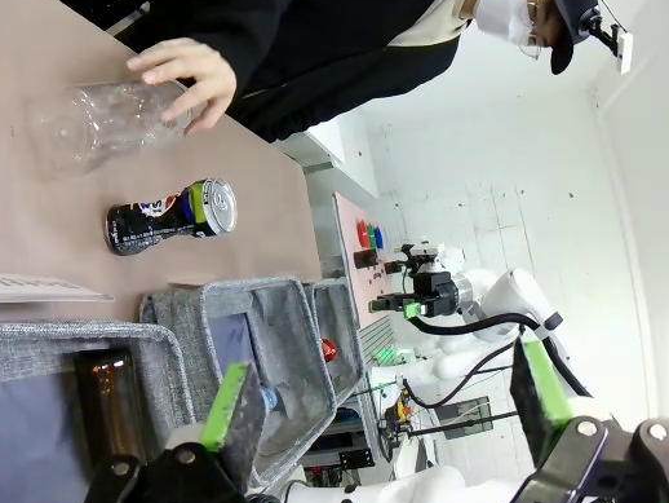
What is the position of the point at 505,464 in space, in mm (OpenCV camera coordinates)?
(1164, 1488, 2872)

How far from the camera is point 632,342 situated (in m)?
3.104

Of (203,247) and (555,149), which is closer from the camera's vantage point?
(203,247)

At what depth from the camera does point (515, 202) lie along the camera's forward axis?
3342 mm

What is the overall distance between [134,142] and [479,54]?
9.129 ft

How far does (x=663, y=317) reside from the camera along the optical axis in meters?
2.831

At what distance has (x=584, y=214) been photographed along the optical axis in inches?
127.18

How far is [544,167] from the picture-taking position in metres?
3.301

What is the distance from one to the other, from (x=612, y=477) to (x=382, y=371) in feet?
6.559

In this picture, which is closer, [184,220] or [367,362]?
[184,220]

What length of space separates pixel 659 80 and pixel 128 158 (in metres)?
3.047

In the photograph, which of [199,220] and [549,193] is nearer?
[199,220]

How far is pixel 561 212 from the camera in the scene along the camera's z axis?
3.271m

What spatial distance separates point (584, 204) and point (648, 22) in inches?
58.55

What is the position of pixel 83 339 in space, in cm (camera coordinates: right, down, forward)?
(-21.8, 7.6, 36.2)

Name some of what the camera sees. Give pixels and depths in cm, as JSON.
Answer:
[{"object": "black can", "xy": [171, 216], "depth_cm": 43.4}]

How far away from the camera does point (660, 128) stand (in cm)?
244.5

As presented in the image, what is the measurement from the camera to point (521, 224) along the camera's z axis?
131.26 inches
